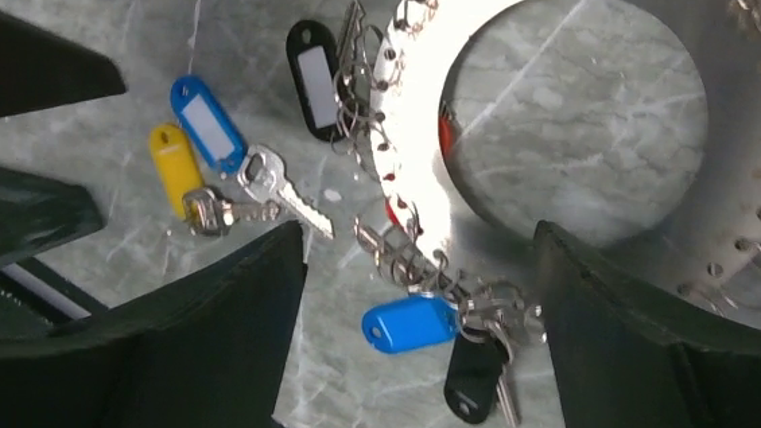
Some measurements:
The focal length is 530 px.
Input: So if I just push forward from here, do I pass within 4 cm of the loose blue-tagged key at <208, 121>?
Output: no
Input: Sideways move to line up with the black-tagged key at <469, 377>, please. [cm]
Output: About 1.9 cm right.
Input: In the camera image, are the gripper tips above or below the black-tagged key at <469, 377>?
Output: The gripper tips appear above the black-tagged key at <469, 377> in the camera image.
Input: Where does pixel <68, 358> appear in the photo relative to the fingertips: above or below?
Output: In the photo, pixel <68, 358> is below the fingertips.
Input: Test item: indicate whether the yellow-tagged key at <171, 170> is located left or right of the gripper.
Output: Left, judging by the image.
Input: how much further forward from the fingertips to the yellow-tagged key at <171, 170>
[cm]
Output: Something like 7.6 cm.
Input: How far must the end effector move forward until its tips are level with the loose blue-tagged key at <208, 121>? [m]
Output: Approximately 0.083 m.
